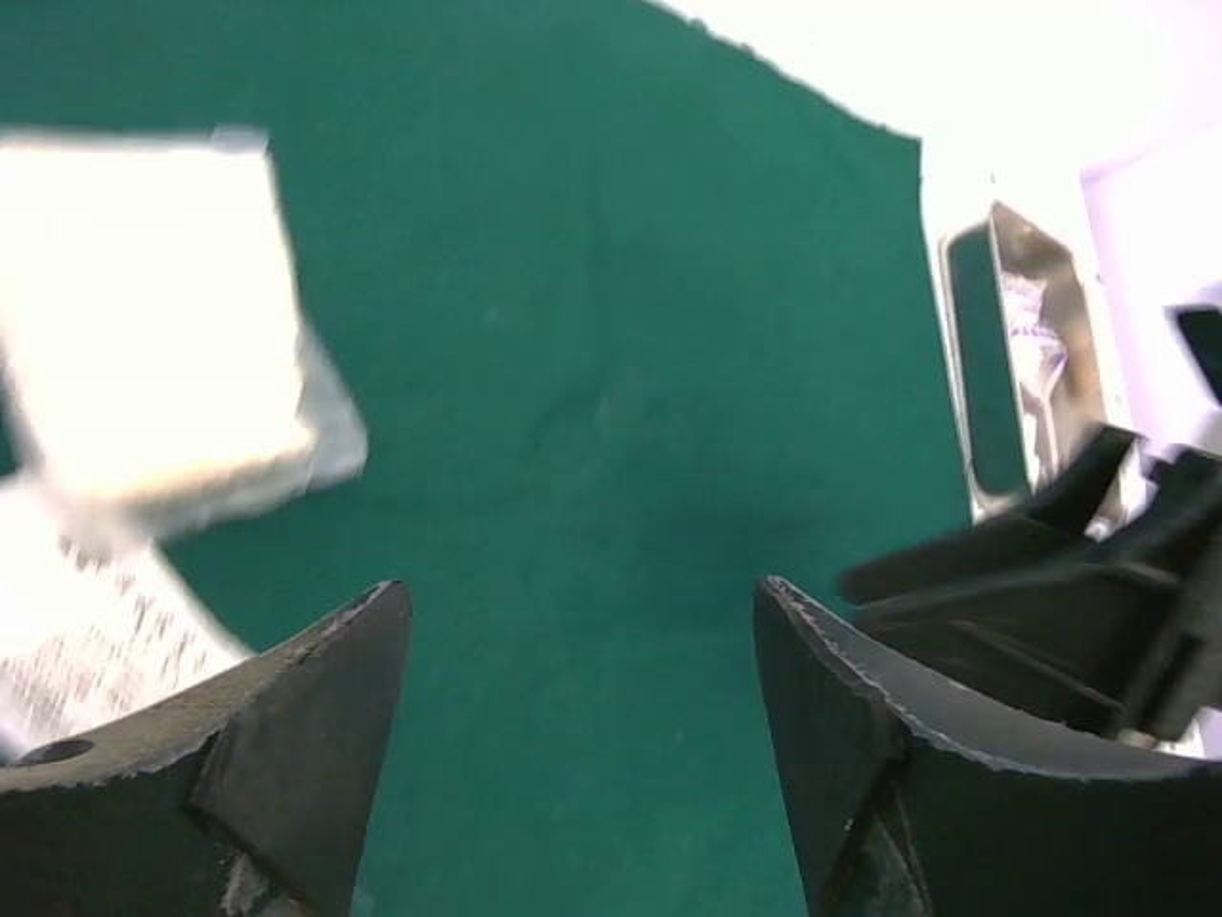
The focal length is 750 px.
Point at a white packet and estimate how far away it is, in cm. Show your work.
Location: (180, 402)
Edges: (111, 137), (211, 520)
Size in pixels = sqrt((211 - 111)^2 + (520 - 137)^2) = 396 px
Physical size ≈ 12.6 cm
Depth = focal length * physical size / size in pixels = 750 * 12.6 / 396 = 23.9 cm
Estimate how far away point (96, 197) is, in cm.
21.6
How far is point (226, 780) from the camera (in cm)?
7.7
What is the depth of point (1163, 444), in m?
0.74
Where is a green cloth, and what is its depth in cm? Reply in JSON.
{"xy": [617, 297], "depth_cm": 35.3}
